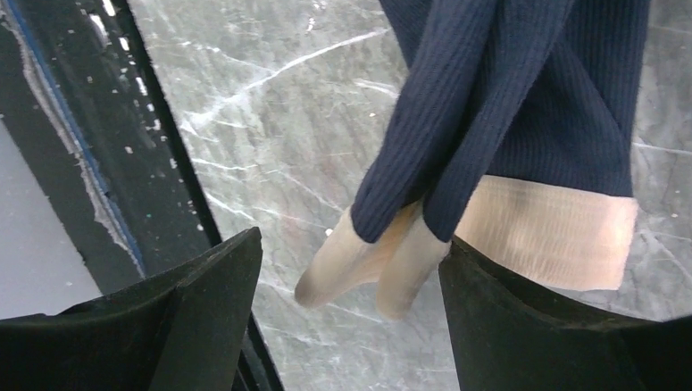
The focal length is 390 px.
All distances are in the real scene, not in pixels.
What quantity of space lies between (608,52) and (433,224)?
0.280 ft

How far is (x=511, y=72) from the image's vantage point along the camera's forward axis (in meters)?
0.090

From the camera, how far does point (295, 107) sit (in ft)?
0.595

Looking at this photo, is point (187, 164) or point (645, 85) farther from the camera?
point (187, 164)

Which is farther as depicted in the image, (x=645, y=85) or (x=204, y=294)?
(x=645, y=85)

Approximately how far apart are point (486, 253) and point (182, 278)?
0.112 m

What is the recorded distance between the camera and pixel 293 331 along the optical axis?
0.248 m

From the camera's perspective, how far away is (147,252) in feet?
0.841

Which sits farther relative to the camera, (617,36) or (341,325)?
(341,325)

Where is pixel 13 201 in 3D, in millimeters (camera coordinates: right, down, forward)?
(-232, 4, 278)

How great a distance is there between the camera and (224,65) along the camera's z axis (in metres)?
0.184

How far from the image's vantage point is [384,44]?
0.157m

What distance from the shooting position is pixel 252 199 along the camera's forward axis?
21.3 cm

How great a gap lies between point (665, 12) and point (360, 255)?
0.129 meters

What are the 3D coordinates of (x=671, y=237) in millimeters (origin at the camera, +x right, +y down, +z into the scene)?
(133, 17, 151)

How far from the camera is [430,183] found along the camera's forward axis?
0.109m

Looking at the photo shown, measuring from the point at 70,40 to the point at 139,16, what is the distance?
0.048 meters
